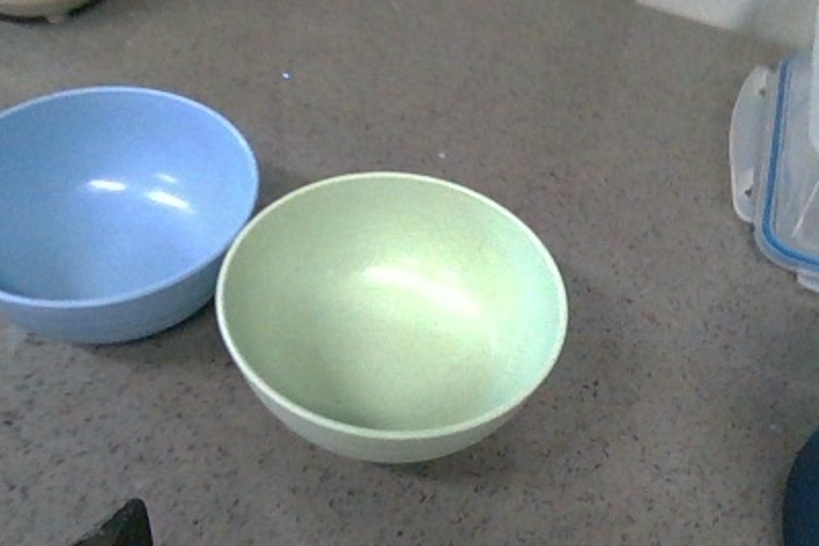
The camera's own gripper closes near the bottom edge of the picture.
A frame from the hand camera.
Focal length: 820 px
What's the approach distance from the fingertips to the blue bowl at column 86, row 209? 28.9 cm
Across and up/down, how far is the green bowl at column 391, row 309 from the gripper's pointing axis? left by 1.4 cm and down by 10.5 cm
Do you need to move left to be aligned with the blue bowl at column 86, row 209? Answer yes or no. yes
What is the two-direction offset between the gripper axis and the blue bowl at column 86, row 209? left by 16.0 cm and down by 7.0 cm
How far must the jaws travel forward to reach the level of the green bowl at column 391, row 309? 25.5 cm
